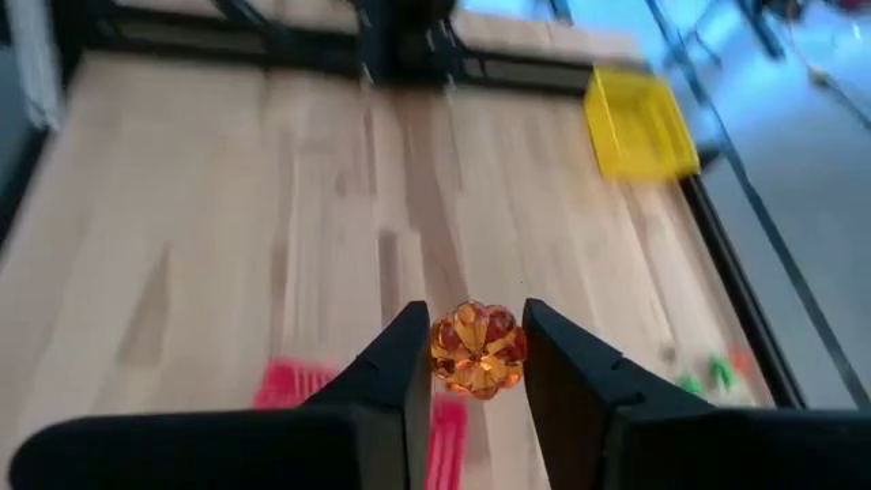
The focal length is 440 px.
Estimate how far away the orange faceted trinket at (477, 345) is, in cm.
10.0
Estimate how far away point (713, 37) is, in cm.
254.3
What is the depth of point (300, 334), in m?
0.39
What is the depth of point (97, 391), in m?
0.33
